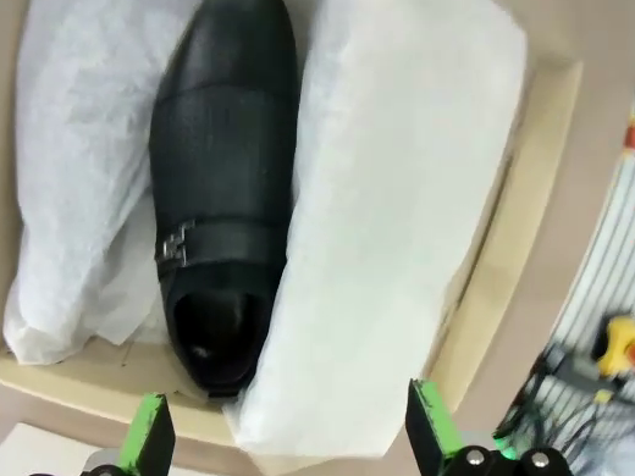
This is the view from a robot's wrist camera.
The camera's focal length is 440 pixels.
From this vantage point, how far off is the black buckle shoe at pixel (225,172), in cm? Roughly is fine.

~25cm

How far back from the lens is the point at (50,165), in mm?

~242mm

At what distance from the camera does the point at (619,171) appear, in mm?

~525mm

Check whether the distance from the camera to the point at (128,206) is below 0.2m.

no

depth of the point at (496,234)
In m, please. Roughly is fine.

~0.37m

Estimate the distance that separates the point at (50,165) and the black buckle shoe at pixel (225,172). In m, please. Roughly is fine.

~0.11m

